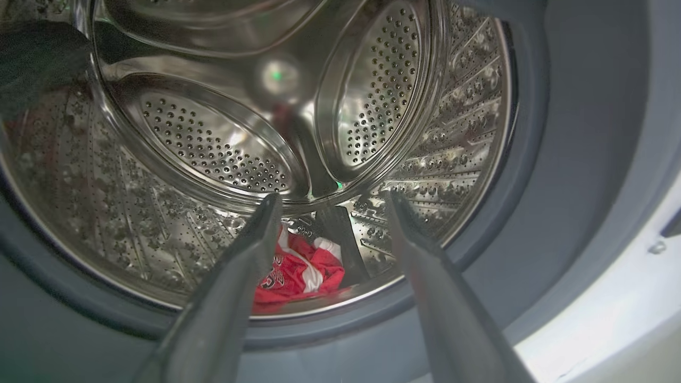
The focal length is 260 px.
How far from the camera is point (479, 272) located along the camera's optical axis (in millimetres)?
200

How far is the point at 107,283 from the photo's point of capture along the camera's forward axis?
18.6cm

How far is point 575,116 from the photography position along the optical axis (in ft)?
0.405

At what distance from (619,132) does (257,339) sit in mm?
282

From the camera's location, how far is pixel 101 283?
181 millimetres

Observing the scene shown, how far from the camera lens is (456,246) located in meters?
0.228

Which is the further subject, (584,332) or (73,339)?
(584,332)

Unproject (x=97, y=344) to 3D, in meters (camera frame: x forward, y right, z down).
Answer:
(0.157, -0.152, 0.101)

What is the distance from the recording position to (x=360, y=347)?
8.82 inches

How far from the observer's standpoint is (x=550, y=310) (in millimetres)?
155

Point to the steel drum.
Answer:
[213,154]

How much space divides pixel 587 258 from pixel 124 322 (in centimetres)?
29.2

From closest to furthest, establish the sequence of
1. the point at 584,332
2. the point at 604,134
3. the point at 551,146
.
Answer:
the point at 604,134, the point at 551,146, the point at 584,332

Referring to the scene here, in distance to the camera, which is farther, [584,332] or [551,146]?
[584,332]

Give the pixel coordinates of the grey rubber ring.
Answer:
(558, 160)

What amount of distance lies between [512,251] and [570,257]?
0.041 meters

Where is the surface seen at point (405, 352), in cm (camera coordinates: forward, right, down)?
(20.6, 5.3, 13.4)

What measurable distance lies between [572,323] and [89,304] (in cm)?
33.3

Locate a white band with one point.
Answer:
(313,282)

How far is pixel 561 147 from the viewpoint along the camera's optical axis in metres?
0.138
